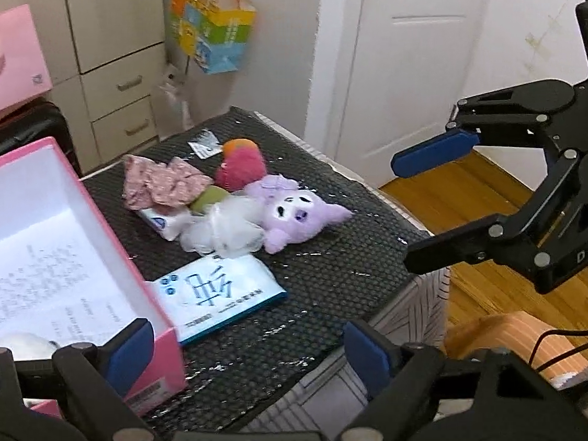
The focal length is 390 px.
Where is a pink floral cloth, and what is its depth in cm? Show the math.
Position in the image: (151, 183)
Endpoints: (124, 182), (208, 185)
Size in the image = sqrt((208 - 124)^2 + (185 - 182)^2) = 84 px
Real size: about 9.5 cm
Depth = focal length * real size / size in the image = 390 * 9.5 / 84 = 44.1 cm
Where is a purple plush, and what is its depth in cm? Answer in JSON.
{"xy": [296, 214], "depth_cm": 42.2}
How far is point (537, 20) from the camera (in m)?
1.002
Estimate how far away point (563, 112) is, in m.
0.163
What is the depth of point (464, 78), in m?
1.361
